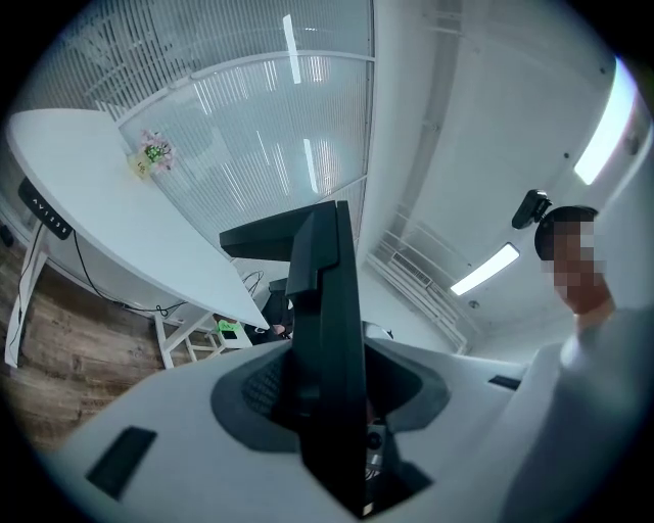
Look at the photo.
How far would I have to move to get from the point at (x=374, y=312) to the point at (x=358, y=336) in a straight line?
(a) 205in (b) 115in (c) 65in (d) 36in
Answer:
(b) 115in
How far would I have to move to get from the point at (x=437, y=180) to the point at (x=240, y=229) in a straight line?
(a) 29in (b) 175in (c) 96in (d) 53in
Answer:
(c) 96in
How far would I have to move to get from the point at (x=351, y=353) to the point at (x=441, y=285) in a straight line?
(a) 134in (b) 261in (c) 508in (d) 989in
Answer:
(a) 134in
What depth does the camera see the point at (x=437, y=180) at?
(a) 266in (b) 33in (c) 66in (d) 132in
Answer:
(c) 66in
